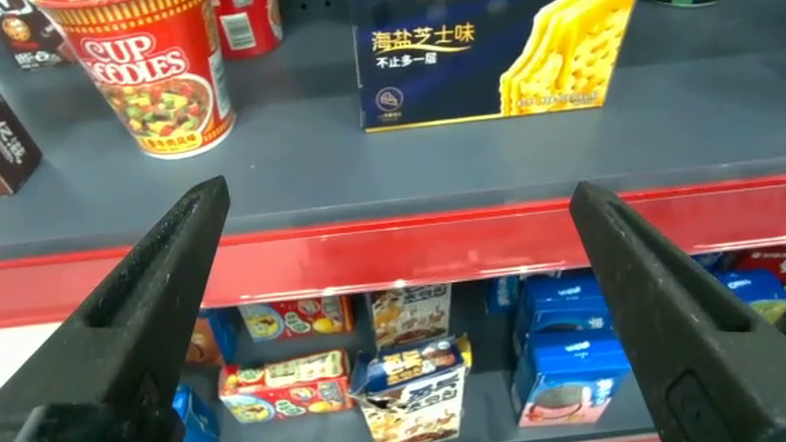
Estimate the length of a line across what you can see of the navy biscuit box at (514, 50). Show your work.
Real size ≈ 16.3 cm
Edge pixels: (357, 50), (618, 50)
Size in the image = 618 − 357 = 261 px
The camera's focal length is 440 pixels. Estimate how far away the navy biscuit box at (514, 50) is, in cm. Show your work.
Depth = focal length × real size / size in the image = 440 × 16.3 / 261 = 27.5 cm
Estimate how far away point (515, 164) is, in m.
0.262
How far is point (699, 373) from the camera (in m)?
0.075
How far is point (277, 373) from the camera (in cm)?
54.1
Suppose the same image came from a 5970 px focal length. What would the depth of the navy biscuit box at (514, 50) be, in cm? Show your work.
Depth = focal length × real size / size in the image = 5970 × 16.3 / 261 = 372.8 cm
